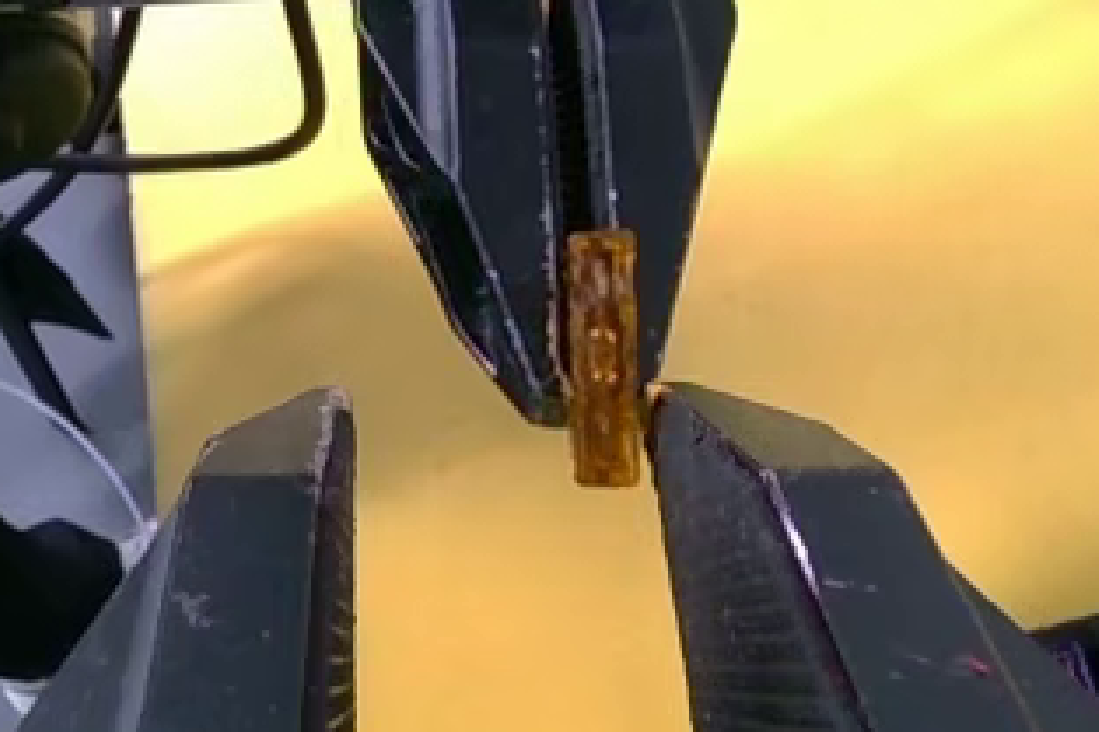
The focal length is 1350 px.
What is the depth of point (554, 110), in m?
0.126
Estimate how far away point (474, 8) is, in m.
0.128
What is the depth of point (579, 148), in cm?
12.4
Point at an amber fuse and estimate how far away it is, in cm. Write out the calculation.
Location: (607, 362)
Opposite edges: (600, 229), (610, 484)
Size in the image = sqrt((610 - 600)^2 + (484 - 229)^2) = 255 px
Physical size: about 2.0 cm
Depth = focal length * physical size / size in the image = 1350 * 2.0 / 255 = 10.6 cm
